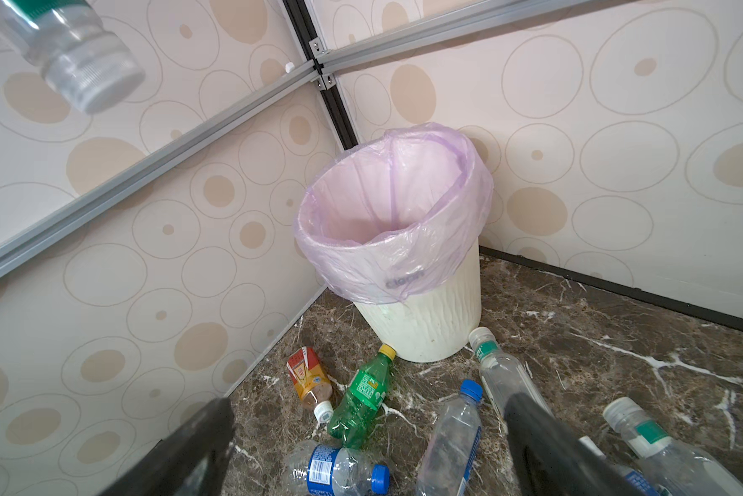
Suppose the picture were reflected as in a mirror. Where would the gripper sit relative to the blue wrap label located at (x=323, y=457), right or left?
Left.
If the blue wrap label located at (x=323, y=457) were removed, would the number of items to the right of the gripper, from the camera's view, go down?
No.
